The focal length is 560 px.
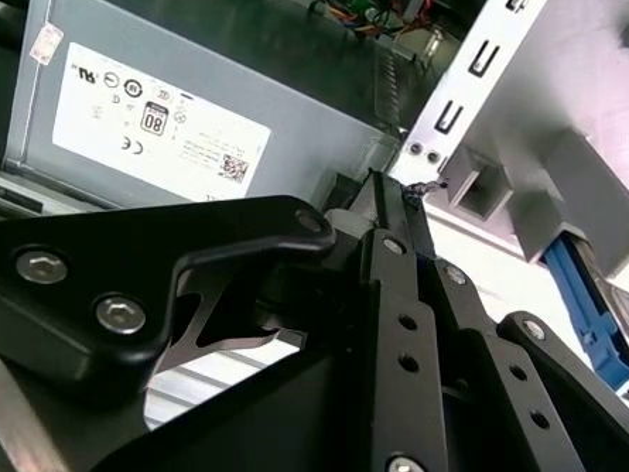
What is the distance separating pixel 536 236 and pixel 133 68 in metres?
0.272

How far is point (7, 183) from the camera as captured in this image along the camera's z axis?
225mm

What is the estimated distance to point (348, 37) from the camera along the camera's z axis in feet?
1.020

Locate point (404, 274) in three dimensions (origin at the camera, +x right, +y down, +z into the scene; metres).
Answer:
(0.018, 0.008, 0.112)

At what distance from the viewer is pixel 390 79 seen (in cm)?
27.5

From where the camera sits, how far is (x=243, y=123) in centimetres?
21.2

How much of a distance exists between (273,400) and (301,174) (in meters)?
0.152

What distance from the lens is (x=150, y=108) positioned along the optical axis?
0.213 metres

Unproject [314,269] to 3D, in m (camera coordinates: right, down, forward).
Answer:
(0.000, 0.007, 0.110)

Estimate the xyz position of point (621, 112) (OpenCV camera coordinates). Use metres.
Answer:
(0.194, -0.078, 0.343)

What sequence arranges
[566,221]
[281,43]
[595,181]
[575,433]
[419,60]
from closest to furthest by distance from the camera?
[575,433]
[281,43]
[595,181]
[419,60]
[566,221]

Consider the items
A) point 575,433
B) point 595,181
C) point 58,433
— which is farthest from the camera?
point 595,181

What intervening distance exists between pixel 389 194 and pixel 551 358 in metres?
0.071

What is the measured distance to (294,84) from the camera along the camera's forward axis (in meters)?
0.208

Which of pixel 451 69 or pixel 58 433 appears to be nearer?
pixel 58 433

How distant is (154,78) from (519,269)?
31.1 cm

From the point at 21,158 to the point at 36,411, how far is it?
7.38 inches

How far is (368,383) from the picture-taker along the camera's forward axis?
0.074 meters

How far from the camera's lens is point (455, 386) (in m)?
0.097

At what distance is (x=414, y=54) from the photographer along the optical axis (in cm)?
33.0

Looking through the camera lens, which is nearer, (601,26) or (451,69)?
(451,69)

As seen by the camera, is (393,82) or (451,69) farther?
(393,82)

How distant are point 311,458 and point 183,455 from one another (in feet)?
0.052
